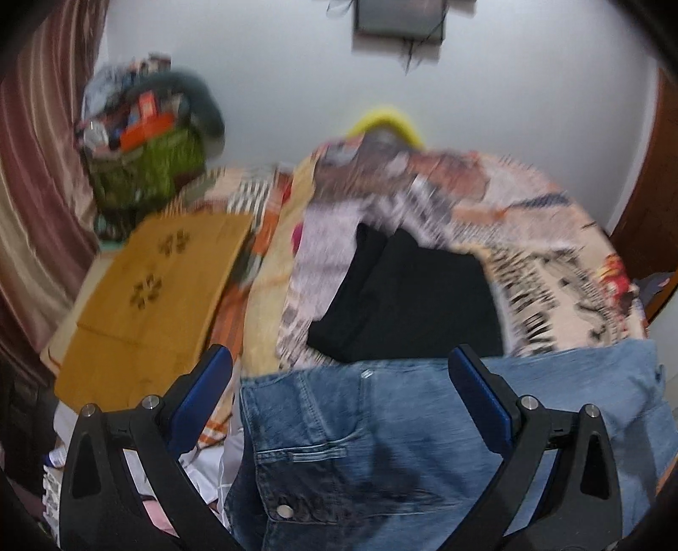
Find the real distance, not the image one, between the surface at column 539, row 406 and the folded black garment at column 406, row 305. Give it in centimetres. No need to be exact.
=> The straight-line distance between the surface at column 539, row 406 and the folded black garment at column 406, row 305 is 29 cm.
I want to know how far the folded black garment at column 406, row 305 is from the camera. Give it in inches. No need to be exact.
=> The depth of the folded black garment at column 406, row 305 is 14 in.
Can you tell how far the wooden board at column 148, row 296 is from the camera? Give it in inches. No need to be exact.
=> Measured from the camera, the wooden board at column 148, row 296 is 15 in away.
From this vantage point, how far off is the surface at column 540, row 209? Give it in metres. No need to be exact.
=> In camera coordinates, the surface at column 540, row 209 has a depth of 0.46 m.
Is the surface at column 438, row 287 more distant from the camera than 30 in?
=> no
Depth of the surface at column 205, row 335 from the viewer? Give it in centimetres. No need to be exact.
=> The surface at column 205, row 335 appears at a camera distance of 34 cm.
